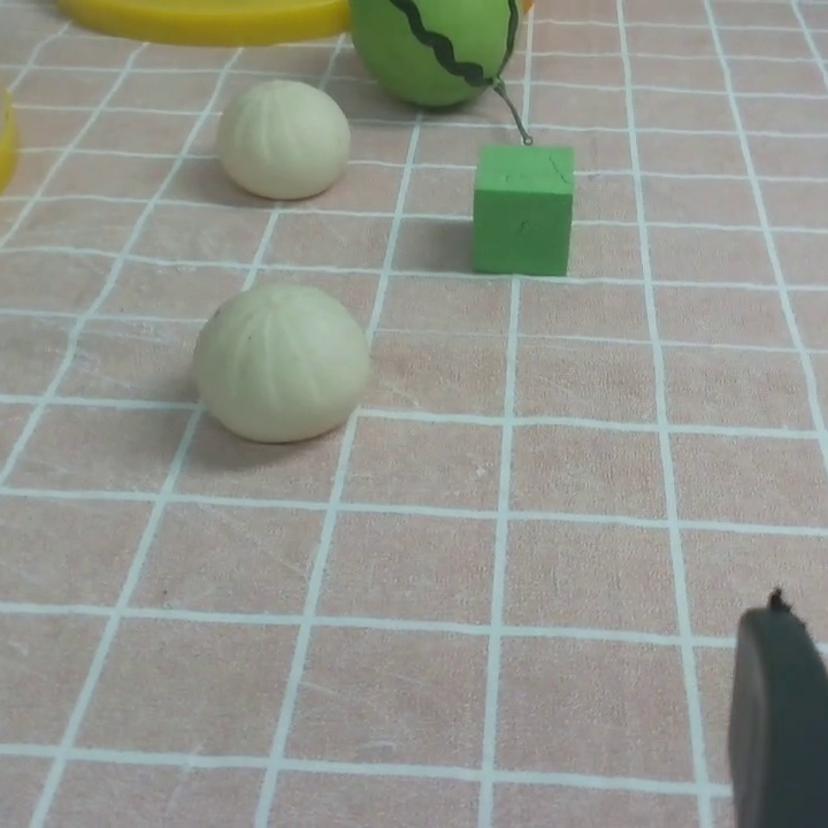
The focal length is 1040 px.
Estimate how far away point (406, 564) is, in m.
0.292
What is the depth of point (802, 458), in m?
0.324
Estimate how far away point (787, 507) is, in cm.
30.8
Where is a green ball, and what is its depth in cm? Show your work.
Position in the image: (432, 44)
Opposite edges: (357, 54), (511, 54)
Apparent size = 511 - 357 = 154 px
True size: about 7.0 cm
Depth = focal length * true size / apparent size = 1040 * 7.0 / 154 = 47.3 cm
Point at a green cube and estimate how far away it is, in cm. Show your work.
Position in the image: (524, 174)
Opposite edges: (520, 273), (525, 146)
Apparent size = sqrt((525 - 520)^2 + (273 - 146)^2) = 127 px
True size: about 4.8 cm
Depth = focal length * true size / apparent size = 1040 * 4.8 / 127 = 39.3 cm
